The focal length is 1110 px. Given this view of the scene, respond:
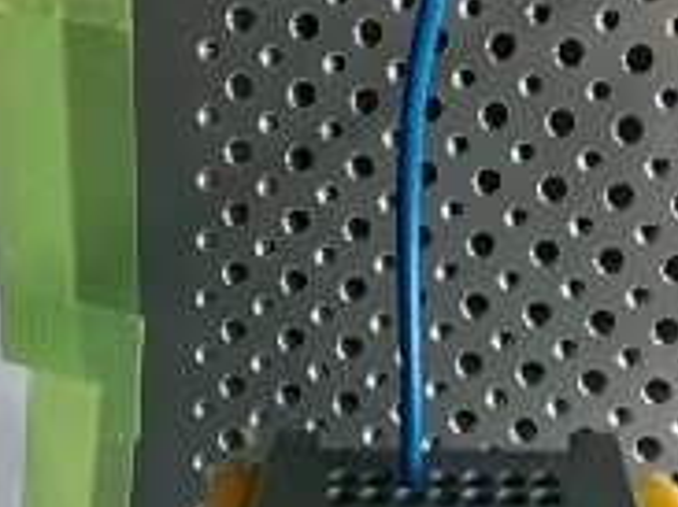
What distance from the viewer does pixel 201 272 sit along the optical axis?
14.66 inches

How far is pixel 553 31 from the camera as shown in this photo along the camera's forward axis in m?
0.326

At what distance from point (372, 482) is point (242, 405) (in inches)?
10.25

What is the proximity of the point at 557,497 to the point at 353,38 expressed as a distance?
24.1cm

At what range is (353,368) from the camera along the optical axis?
14.43 inches

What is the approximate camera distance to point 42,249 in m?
0.385

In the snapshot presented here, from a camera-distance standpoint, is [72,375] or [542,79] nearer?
[542,79]

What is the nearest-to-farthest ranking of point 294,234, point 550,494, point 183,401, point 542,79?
point 550,494 → point 542,79 → point 294,234 → point 183,401

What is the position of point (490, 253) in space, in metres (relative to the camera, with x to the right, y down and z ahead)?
(0.047, 0.000, 0.346)

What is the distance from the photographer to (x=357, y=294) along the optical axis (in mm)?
365

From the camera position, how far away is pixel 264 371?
37.5cm

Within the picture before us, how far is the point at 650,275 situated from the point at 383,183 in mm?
87

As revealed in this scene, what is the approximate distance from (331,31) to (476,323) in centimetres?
10.0

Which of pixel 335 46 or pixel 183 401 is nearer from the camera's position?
pixel 335 46

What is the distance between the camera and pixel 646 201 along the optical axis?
330 mm

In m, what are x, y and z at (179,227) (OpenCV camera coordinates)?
(-0.052, -0.008, 0.371)

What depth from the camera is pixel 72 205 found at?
0.379 meters

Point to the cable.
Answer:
(420, 149)
